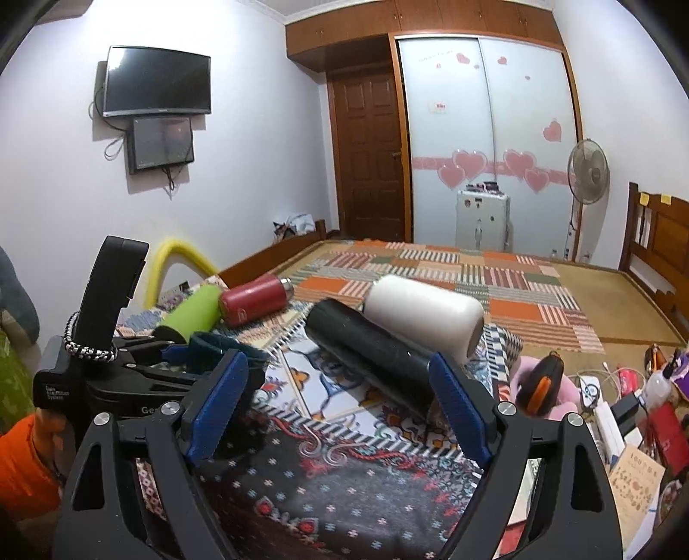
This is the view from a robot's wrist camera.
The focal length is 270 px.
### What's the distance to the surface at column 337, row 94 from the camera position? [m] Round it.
2.4 metres.

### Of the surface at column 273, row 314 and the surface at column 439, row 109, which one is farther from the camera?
The surface at column 439, row 109.

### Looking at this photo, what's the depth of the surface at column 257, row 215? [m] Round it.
1.9 metres.

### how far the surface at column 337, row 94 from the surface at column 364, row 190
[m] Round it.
1.2 metres.

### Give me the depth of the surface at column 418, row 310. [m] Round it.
0.3 metres.

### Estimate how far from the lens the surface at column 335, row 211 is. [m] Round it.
3.1 metres.

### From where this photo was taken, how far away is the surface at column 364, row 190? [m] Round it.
2.8 metres.

